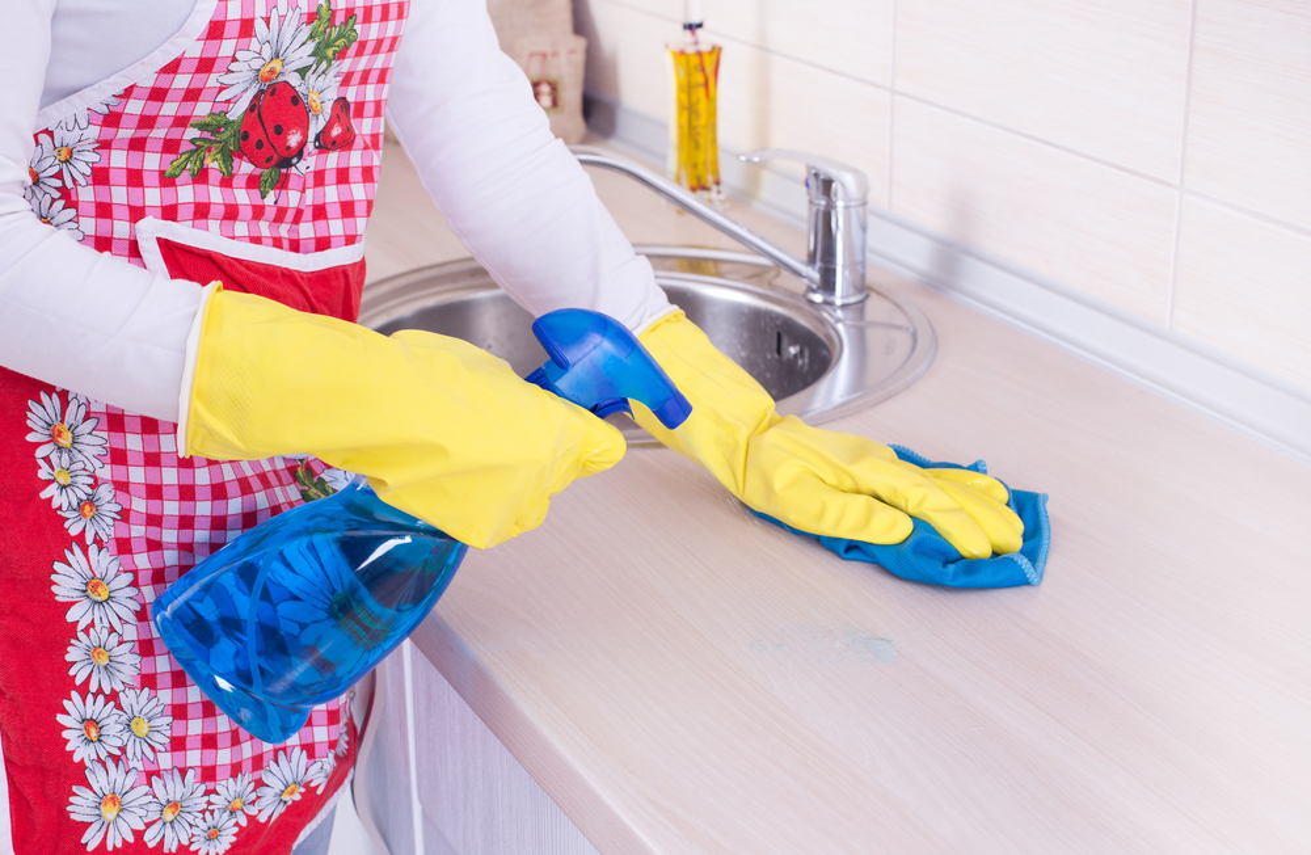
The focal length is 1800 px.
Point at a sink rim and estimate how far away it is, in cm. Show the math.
Pixel: (772, 293)
Edges: (371, 285), (934, 352)
Span in the image = √((934 − 371)² + (352 − 285)²) = 567 px
Actual span ≈ 41.8 cm
Depth = focal length × actual span / span in the image = 1800 × 41.8 / 567 = 132.7 cm
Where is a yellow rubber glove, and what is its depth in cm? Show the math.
Pixel: (392, 416)
Edges: (199, 361), (608, 467)
Span in the image = √((608 − 199)² + (467 − 361)²) = 423 px
Actual span ≈ 19.7 cm
Depth = focal length × actual span / span in the image = 1800 × 19.7 / 423 = 83.8 cm
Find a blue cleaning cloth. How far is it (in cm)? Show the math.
Pixel: (941, 554)
Edges: (753, 512), (1049, 546)
Span in the image = √((1049 − 753)² + (546 − 512)²) = 298 px
Actual span ≈ 16.4 cm
Depth = focal length × actual span / span in the image = 1800 × 16.4 / 298 = 99.1 cm
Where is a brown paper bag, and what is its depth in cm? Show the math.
Pixel: (556, 79)
Edges: (542, 36), (576, 142)
Span in the image = √((576 − 542)² + (142 − 36)²) = 111 px
Actual span ≈ 10.7 cm
Depth = focal length × actual span / span in the image = 1800 × 10.7 / 111 = 173.5 cm
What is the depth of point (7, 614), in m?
0.92
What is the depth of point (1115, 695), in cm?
90.4
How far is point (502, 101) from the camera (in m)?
1.04
